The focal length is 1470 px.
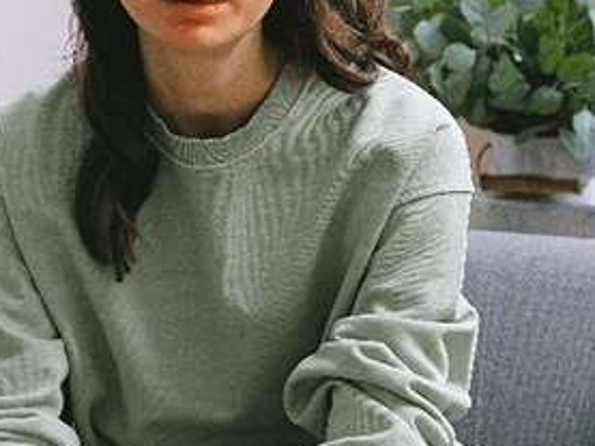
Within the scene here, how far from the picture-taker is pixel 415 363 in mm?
1330

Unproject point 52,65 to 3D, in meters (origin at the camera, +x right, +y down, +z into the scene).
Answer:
(-0.47, -0.30, 2.77)

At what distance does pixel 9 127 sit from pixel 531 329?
25.0 inches

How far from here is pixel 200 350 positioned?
1426 millimetres

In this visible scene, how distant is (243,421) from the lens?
4.70 feet

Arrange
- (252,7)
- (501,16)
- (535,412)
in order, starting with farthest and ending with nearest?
(501,16)
(535,412)
(252,7)

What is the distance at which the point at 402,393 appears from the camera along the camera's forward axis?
131 cm

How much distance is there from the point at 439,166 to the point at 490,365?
0.38 metres

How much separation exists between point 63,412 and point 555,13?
939 mm

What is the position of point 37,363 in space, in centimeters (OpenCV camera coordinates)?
(-25, 14, 141)

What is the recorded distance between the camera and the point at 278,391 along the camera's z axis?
1.43m

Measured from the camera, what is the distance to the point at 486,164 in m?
2.14

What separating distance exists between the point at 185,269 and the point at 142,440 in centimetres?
17

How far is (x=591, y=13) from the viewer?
2025 millimetres

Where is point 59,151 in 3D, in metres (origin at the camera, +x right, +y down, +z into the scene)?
(-0.25, -0.07, 1.50)

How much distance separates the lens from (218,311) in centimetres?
143

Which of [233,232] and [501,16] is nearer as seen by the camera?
[233,232]

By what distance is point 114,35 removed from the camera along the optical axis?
153cm

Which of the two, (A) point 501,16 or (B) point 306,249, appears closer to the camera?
(B) point 306,249

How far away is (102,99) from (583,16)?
2.62ft

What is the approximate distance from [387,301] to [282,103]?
24cm

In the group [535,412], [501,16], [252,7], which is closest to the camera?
[252,7]

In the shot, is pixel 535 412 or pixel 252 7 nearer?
pixel 252 7
